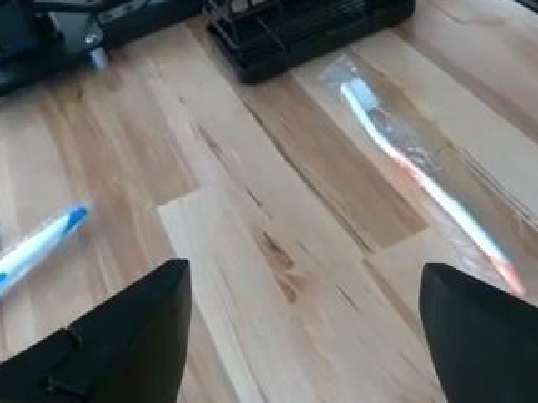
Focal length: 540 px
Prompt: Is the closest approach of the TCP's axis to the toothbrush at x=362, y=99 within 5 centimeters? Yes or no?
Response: No

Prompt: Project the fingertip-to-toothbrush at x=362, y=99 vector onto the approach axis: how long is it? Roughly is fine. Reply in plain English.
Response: It's 28 centimeters.

